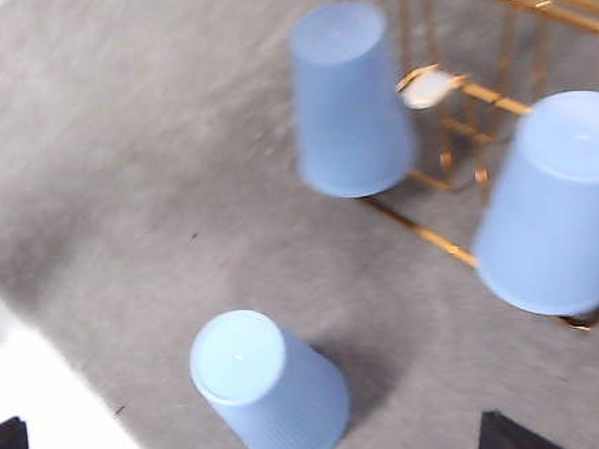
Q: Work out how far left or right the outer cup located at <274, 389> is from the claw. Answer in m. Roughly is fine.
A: right 0.01 meters
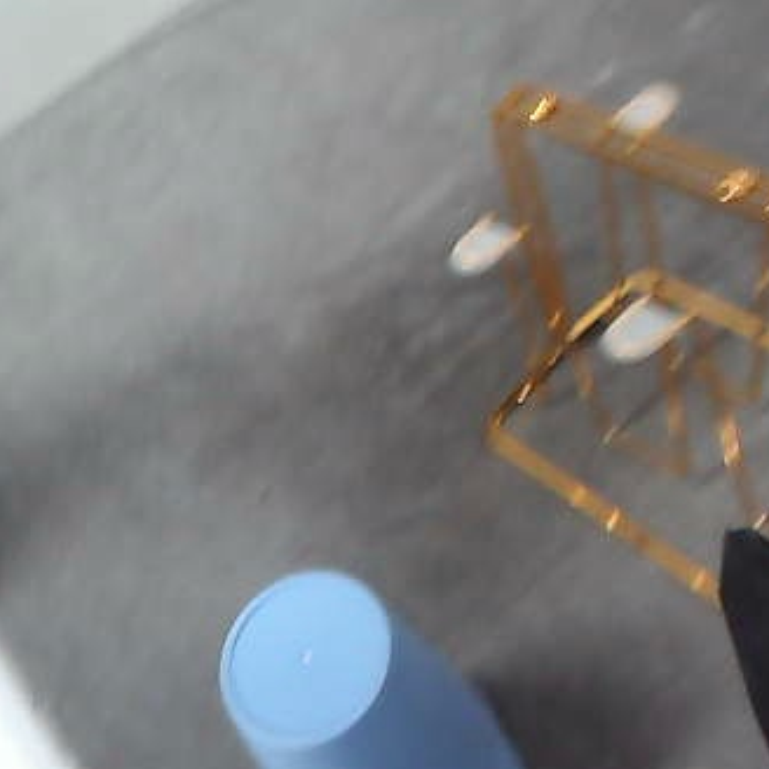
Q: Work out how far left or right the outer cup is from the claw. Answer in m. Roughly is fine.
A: right 0.02 meters
